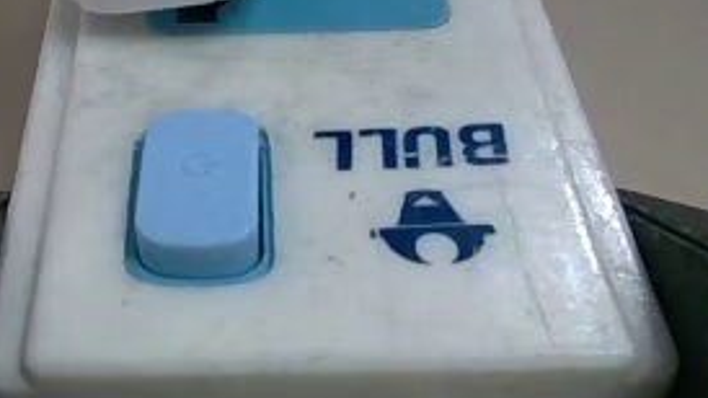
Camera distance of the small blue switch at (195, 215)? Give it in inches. About 3.4 in.
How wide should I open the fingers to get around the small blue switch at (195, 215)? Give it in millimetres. About 11 mm.
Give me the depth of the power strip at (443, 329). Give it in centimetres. About 8.0 cm.
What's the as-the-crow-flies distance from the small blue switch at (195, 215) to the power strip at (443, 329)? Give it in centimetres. About 2.2 cm.
